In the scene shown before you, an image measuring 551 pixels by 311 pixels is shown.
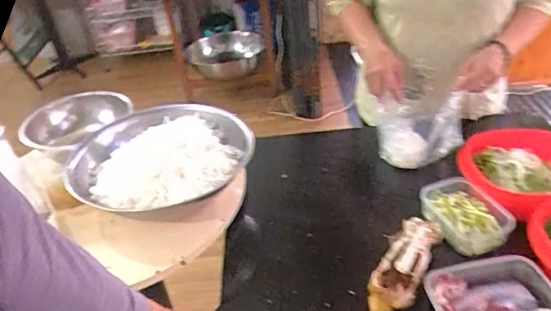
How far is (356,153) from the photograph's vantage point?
107.8cm

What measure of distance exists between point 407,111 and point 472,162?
171 millimetres

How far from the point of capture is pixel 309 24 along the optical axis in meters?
2.024

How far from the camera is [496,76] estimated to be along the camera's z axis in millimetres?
903

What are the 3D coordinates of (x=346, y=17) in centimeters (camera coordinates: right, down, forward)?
(16.5, -32.2, 107.9)

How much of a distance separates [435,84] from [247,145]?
40.8 cm

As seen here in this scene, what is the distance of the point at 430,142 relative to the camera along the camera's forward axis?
995mm

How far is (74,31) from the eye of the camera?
2.618 metres

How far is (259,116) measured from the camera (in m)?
2.456

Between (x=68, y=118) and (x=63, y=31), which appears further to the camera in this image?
(x=63, y=31)

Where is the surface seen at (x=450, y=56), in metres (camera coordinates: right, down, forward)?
(0.389, -0.220, 1.030)

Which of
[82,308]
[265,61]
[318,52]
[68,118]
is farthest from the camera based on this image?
[265,61]

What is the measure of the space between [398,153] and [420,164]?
0.053m

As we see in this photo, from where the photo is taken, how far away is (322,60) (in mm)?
2121

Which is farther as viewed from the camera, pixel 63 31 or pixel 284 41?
pixel 63 31

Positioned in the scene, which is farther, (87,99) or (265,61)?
(265,61)

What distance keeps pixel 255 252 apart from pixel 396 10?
0.672 meters

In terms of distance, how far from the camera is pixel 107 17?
8.367ft

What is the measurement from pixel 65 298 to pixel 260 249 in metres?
0.891

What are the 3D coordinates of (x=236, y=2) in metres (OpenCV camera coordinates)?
(-0.220, -0.864, 2.618)

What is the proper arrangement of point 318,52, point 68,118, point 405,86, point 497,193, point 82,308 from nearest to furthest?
point 82,308 < point 497,193 < point 405,86 < point 68,118 < point 318,52

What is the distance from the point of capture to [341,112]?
2308 mm

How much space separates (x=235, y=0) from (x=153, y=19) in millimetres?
471
